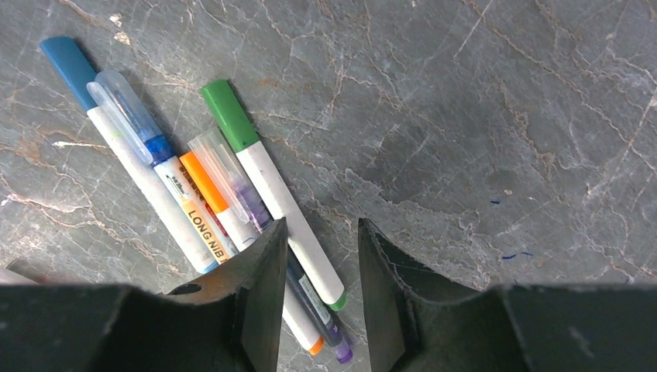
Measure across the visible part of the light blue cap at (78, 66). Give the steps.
True size ~ 1.2 cm
Opposite edges: (62, 78), (88, 60)
Size in the image = sqrt((88 - 62)**2 + (78 - 60)**2) = 32 px
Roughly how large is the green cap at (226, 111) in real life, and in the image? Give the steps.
True size ~ 3.0 cm
Opposite edges: (210, 82), (247, 147)
Size in the image = sqrt((247 - 210)**2 + (147 - 82)**2) = 75 px
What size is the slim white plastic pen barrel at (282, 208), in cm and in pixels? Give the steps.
True size ~ 12.6 cm
Opposite edges: (211, 83), (340, 308)
Size in the image = sqrt((340 - 211)**2 + (308 - 83)**2) = 259 px
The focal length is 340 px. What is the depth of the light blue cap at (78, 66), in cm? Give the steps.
Depth = focal length * true size / size in the image = 340 * 1.2 / 32 = 12.8 cm
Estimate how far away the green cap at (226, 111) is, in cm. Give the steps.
Depth = focal length * true size / size in the image = 340 * 3.0 / 75 = 13.6 cm
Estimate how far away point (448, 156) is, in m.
0.153
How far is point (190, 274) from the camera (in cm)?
17.7
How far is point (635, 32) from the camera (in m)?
0.135
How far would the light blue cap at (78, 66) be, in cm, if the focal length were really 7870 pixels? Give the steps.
Depth = focal length * true size / size in the image = 7870 * 1.2 / 32 = 295.1 cm
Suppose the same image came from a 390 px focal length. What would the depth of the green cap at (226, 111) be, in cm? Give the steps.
Depth = focal length * true size / size in the image = 390 * 3.0 / 75 = 15.6 cm
